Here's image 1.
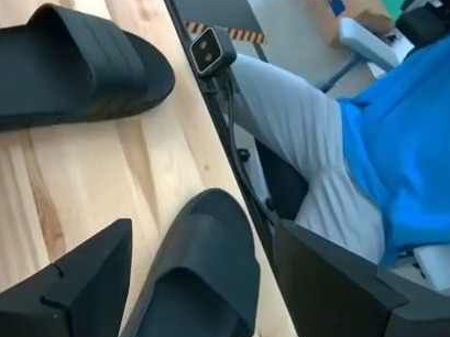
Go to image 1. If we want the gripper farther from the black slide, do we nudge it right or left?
Right.
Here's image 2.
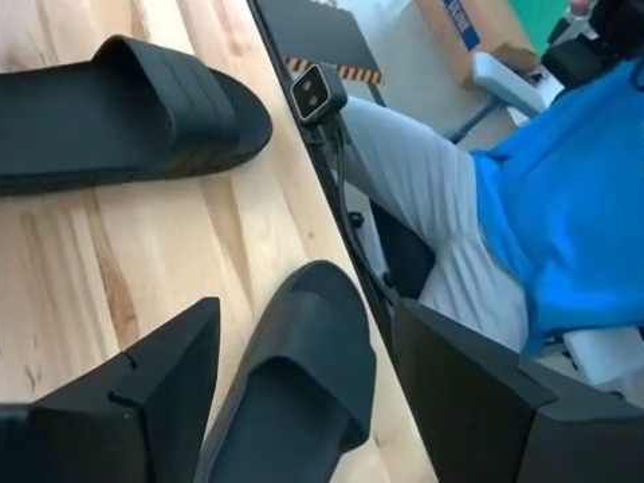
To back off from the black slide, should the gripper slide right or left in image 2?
Right.
